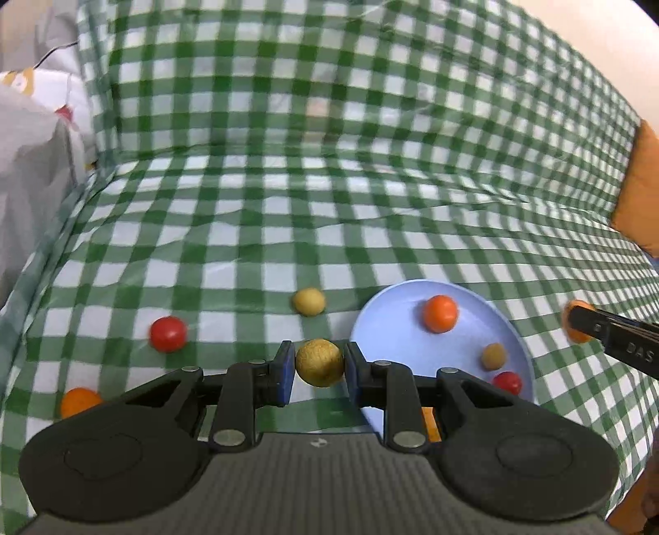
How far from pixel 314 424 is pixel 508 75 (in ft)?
2.179

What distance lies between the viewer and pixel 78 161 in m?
0.305

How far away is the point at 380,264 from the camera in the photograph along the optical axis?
0.346 metres

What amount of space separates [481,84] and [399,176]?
10.30 inches

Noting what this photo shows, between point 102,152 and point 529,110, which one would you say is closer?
point 102,152

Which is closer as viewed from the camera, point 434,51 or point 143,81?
point 143,81

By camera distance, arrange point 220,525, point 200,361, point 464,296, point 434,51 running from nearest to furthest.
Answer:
point 220,525 → point 200,361 → point 464,296 → point 434,51

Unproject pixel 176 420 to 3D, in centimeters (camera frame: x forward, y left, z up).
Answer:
(6.4, 3.6, -3.6)

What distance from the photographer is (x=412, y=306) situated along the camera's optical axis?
30.8 cm

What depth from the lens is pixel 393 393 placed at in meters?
0.082

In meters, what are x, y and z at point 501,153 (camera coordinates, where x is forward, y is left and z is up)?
(0.527, -0.378, 0.255)

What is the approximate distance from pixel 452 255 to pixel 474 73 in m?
0.363

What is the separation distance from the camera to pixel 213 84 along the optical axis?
0.373m

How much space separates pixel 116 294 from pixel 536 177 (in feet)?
2.656

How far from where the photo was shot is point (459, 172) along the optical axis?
0.546 m

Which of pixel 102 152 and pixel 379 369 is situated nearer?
pixel 379 369

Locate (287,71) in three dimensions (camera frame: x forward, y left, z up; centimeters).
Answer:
(38.5, 5.1, 30.6)

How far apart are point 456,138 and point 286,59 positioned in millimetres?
339

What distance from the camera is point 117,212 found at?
12.72 inches

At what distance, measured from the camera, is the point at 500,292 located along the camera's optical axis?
359mm

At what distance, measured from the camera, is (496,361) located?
0.262 metres

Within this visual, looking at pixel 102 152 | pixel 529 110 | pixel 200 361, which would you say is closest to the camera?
pixel 200 361

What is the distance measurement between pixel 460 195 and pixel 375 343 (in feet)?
1.153
